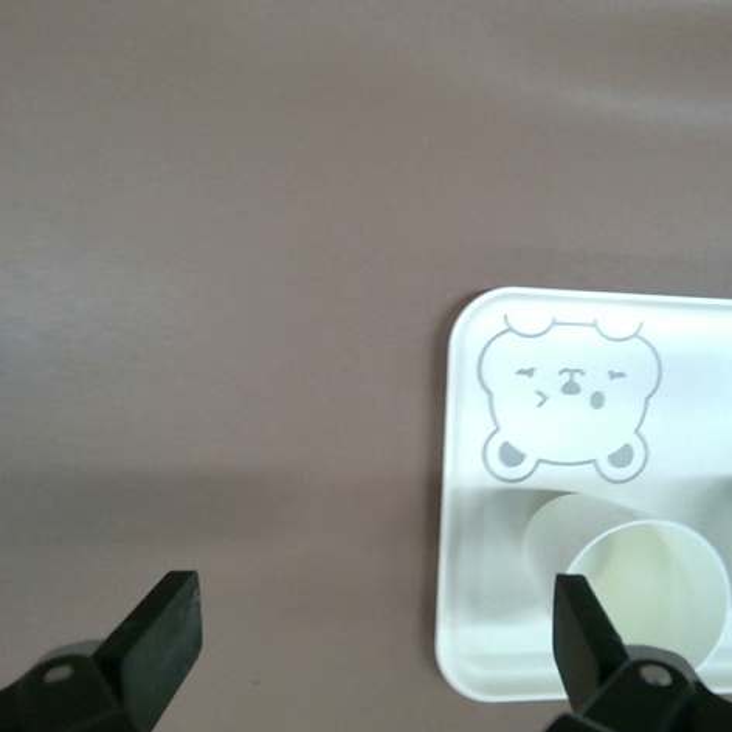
Measuring the gap starting at the gripper and ending at the cup, which direction would the ruler point, from the camera's view, left or right?
(A) left (B) right
(B) right
If x were measured leftward from the right edge, which of the tray located at column 725, row 402 and the image centre would have the higher x, the object or the centre?
(A) the object (B) the centre
(B) the centre
